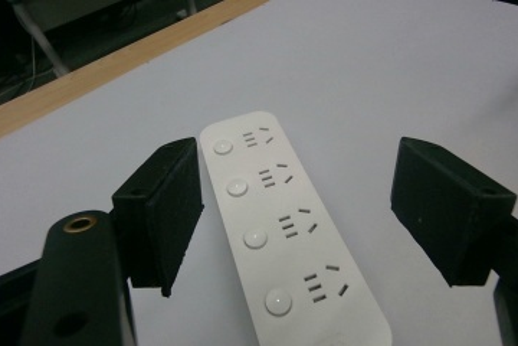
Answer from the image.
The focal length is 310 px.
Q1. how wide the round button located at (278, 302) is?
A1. The physical width of the round button located at (278, 302) comes out to 0.015 meters.

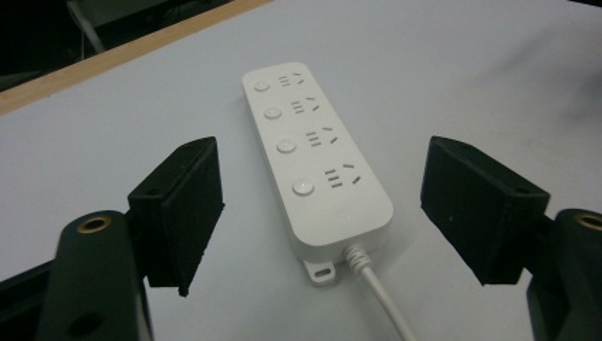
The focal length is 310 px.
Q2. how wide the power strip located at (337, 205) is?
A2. The physical width of the power strip located at (337, 205) comes out to 0.066 meters.

